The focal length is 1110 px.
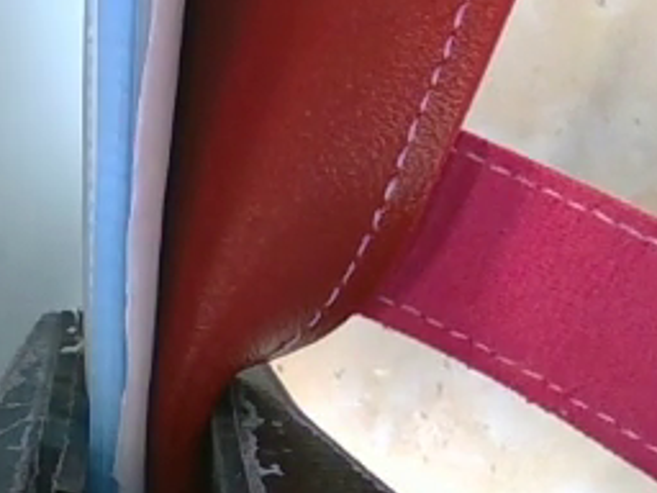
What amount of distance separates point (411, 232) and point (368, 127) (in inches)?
0.49

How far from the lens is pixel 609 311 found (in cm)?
11.3

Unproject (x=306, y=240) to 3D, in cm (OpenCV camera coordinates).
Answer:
(-0.2, -0.1, 11.1)

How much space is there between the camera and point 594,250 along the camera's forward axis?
11.4 cm

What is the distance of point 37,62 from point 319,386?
0.192 meters

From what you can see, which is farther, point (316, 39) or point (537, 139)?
point (537, 139)

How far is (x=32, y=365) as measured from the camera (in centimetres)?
11.7

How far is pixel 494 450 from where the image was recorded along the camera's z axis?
0.285 m

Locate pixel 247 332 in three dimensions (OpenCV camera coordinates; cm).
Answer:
(-0.8, 0.8, 11.0)

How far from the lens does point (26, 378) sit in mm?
113

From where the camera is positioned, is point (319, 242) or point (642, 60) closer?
point (319, 242)

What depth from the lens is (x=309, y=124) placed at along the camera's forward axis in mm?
109

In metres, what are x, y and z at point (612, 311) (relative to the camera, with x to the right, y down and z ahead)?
(0.027, 0.006, 0.113)

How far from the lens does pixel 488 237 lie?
0.385 ft

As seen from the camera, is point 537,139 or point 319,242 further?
point 537,139

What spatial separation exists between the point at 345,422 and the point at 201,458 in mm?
201

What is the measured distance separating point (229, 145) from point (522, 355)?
0.036 m

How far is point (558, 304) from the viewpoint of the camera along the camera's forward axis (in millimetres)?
115

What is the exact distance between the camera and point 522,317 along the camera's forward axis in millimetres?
116

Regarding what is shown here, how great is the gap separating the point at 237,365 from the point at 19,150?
0.161 ft

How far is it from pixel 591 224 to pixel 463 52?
2.2 cm
